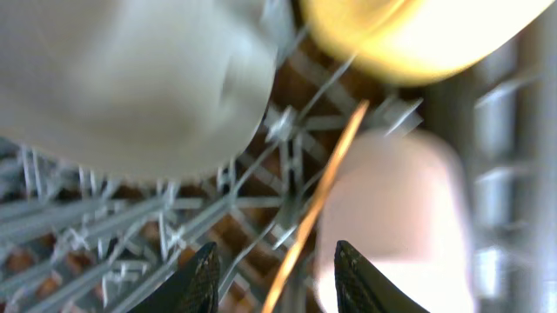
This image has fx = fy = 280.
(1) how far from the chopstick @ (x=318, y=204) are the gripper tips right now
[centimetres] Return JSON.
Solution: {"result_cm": 6.8}
